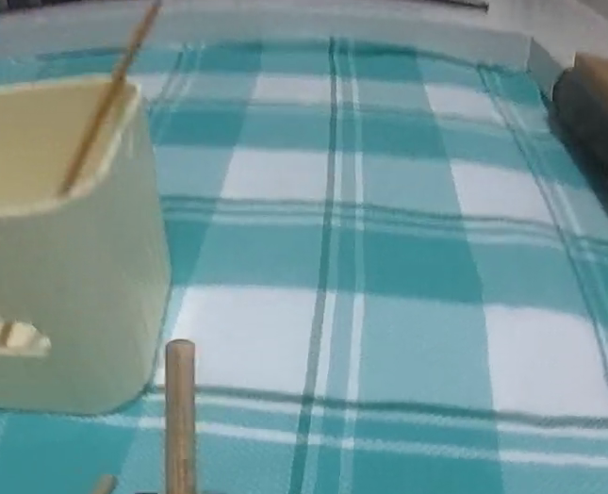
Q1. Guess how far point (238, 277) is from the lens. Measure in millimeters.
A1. 351mm

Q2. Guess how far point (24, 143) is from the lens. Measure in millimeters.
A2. 301mm

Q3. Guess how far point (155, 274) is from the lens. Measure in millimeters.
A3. 301mm

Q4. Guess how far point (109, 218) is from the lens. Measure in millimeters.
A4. 218mm

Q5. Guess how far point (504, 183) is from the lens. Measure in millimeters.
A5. 458mm

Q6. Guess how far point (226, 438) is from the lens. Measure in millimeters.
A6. 259mm

